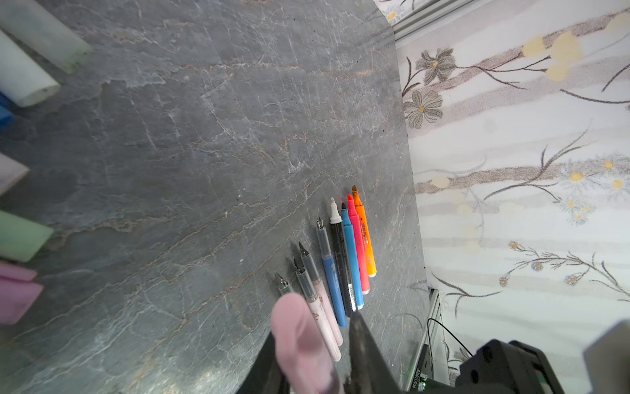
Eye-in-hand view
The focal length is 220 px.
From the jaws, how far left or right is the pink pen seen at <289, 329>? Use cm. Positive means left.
1.1

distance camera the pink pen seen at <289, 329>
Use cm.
8.0

